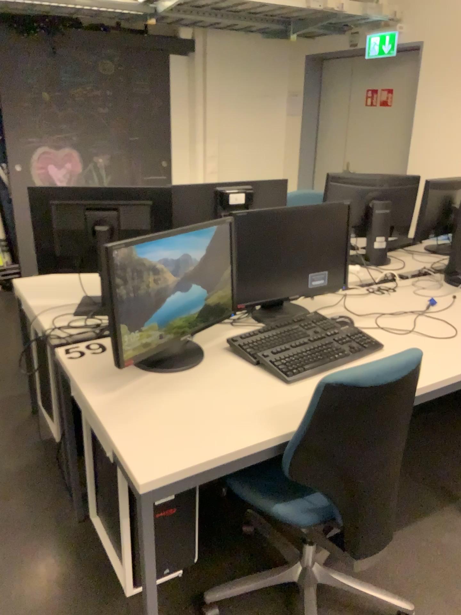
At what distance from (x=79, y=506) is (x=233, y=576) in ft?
2.21

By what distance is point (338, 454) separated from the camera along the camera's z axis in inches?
49.8

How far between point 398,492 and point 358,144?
337cm

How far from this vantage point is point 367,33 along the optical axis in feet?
13.3

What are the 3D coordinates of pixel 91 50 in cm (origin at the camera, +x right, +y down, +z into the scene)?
(-113, -204, 422)

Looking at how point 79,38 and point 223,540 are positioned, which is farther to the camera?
point 79,38

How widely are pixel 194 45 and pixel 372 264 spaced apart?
2950 millimetres

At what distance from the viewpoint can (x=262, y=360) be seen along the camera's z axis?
167 centimetres

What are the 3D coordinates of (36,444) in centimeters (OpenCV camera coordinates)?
(-91, 68, 244)

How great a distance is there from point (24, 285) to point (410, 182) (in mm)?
2114

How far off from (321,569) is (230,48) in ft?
14.6

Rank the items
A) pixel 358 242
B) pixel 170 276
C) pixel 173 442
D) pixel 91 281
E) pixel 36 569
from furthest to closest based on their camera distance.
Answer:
pixel 358 242 → pixel 91 281 → pixel 36 569 → pixel 170 276 → pixel 173 442

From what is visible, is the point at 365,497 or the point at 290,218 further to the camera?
the point at 290,218

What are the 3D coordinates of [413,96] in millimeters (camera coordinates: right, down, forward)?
(1425, -1589, 4016)

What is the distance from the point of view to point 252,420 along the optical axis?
1.38 m

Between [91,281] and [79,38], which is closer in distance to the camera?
[91,281]

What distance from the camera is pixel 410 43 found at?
389 cm

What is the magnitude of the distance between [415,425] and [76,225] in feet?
6.31

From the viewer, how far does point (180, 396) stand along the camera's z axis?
1498 millimetres

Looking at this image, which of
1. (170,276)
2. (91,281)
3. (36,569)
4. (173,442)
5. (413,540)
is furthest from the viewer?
(91,281)

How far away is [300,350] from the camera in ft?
5.64

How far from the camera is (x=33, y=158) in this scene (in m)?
4.23

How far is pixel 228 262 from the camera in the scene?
1.81m
